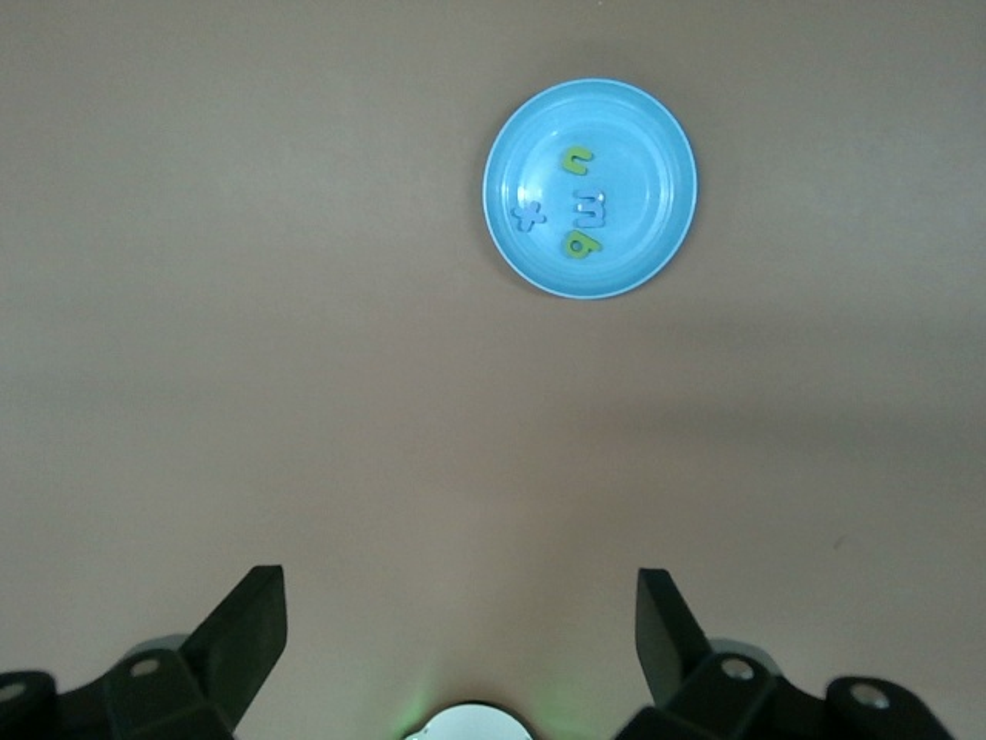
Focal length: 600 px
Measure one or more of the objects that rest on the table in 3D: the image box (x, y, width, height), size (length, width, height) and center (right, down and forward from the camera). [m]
1. blue plate: [484, 79, 214, 220], [0.195, 0.194, 0.022], [0.091, -0.170, 0.575] m

